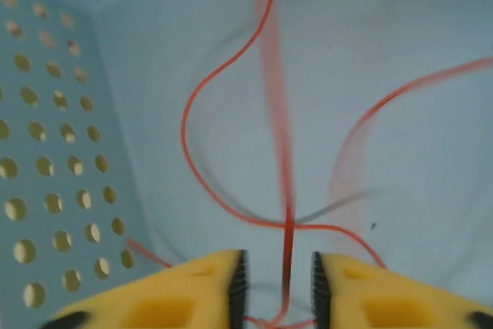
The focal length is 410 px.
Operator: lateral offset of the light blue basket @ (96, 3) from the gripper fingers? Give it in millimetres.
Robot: My estimate is 96 millimetres to the left.
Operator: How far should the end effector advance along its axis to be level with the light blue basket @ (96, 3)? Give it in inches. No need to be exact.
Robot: Something like 6 inches.
